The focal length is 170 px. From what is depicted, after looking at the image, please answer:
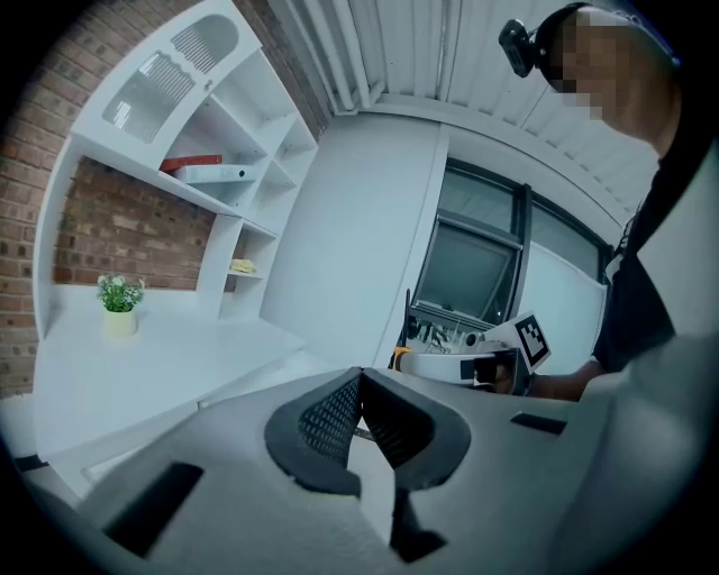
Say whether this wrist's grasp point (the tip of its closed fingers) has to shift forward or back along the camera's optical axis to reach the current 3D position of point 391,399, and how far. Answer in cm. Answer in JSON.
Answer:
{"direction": "back", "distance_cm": 3.5}

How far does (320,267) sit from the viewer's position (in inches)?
46.92

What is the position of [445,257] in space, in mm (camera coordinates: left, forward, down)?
(-757, 1401, -234)

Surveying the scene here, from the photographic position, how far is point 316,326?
3.846ft

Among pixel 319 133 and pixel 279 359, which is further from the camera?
pixel 319 133

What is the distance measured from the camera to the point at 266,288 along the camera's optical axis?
1.270 m

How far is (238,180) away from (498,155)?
80.27 inches

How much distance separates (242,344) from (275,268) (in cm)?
78.2

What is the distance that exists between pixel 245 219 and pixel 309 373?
0.780 metres

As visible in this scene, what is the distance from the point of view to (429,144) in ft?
3.729

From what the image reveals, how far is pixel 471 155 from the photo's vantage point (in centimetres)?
125.3

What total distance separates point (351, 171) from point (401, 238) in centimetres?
69.6

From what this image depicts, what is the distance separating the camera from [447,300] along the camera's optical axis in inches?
55.30

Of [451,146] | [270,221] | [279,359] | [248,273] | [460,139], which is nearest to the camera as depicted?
[279,359]

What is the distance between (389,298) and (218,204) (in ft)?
3.420

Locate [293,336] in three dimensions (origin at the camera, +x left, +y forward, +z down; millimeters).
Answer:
(363, 878, 288)

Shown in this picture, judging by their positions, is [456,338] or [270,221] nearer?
[270,221]

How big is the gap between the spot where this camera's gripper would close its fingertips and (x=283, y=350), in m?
0.716

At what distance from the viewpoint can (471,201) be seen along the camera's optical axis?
57.28 inches

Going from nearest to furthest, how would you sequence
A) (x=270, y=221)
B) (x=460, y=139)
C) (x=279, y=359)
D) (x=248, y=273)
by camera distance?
(x=279, y=359) → (x=248, y=273) → (x=270, y=221) → (x=460, y=139)

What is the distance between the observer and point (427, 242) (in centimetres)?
110.2

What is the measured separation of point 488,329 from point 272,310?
1804 mm

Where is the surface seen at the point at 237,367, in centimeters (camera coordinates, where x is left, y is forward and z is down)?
(40.0, 45.4, 27.5)

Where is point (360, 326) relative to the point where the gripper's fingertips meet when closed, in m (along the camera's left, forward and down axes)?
(0.006, 1.020, 0.233)

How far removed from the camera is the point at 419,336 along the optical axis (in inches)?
57.31

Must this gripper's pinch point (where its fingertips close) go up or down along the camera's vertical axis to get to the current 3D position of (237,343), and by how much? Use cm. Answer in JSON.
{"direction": "down", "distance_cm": 18.9}

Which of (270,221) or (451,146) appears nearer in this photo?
(270,221)
